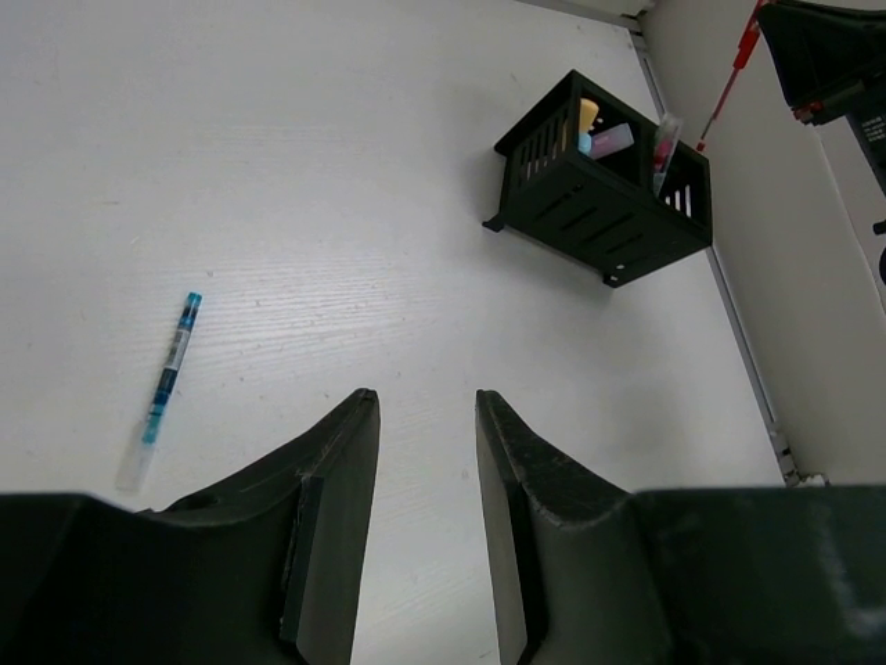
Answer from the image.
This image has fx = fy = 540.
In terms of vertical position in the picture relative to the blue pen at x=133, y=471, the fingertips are further up.
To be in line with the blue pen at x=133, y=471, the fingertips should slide 7.9 in to the left.
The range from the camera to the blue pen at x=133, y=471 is 13.9 in.
